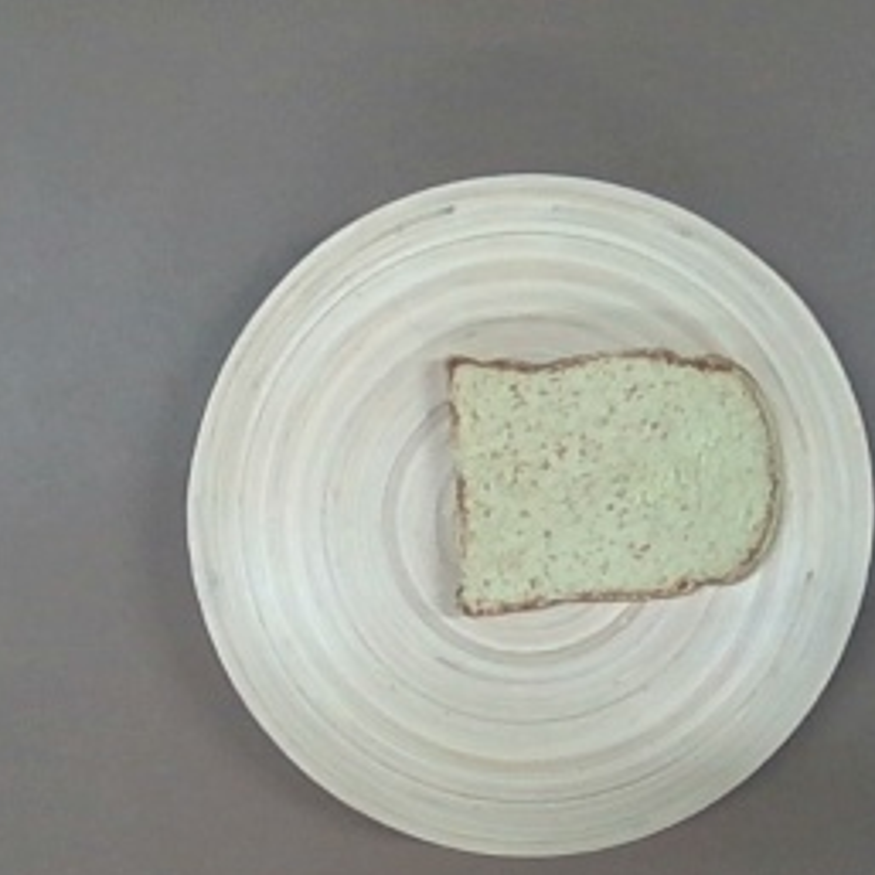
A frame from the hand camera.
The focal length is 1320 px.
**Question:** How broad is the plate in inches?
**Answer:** 12.0 inches

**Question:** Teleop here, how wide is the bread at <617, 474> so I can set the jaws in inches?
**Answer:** 5.6 inches

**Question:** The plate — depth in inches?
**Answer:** 24.3 inches

